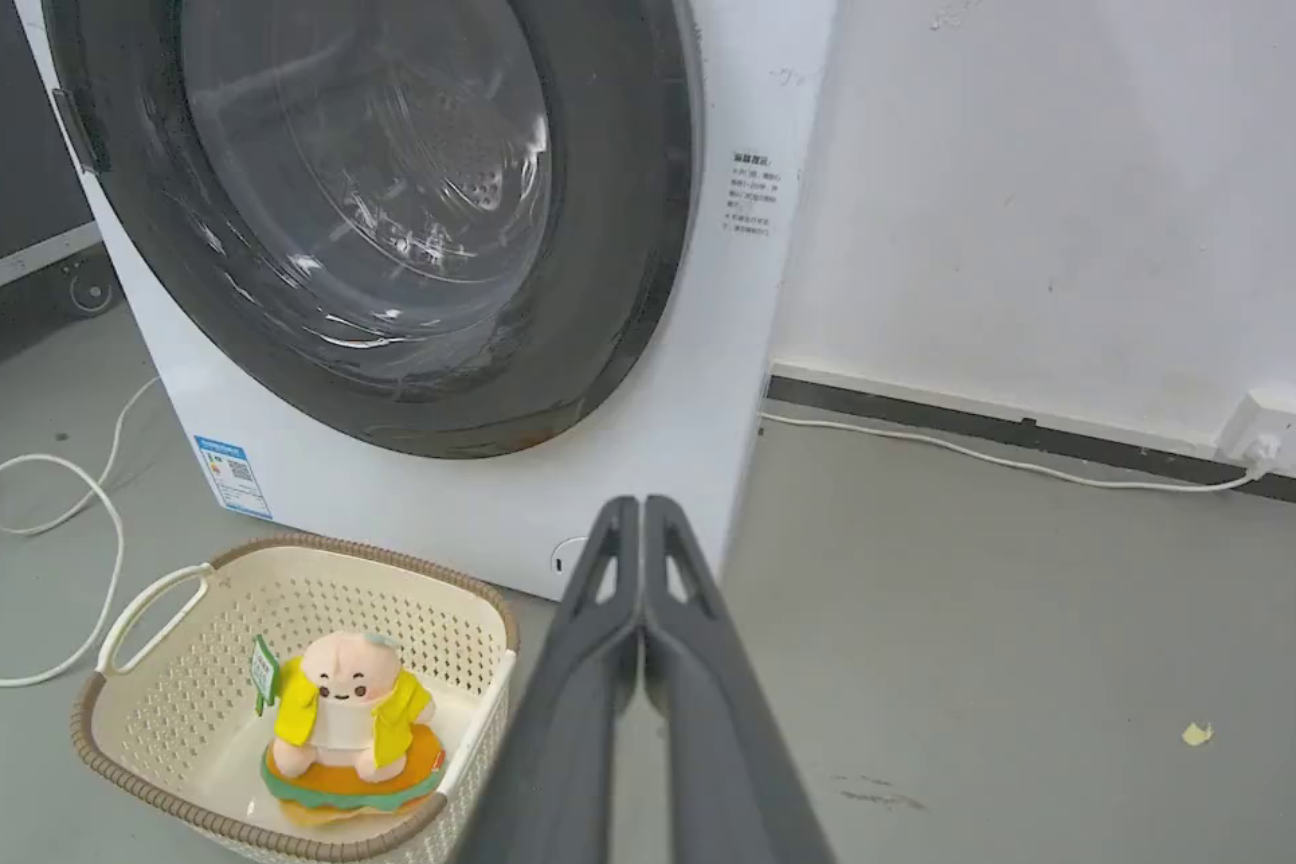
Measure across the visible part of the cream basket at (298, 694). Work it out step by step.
Physical size ≈ 25.5 cm
Opposite edges: (237, 852), (358, 544)
Size in the image = √((358 - 237)² + (852 - 544)²) = 331 px
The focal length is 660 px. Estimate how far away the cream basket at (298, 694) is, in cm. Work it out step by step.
Depth = focal length × physical size / size in the image = 660 × 25.5 / 331 = 50.8 cm
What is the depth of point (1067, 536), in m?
0.87
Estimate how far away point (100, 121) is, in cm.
47.6
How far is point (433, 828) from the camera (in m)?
0.45
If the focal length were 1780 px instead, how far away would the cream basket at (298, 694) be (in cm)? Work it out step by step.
Depth = focal length × physical size / size in the image = 1780 × 25.5 / 331 = 137.1 cm
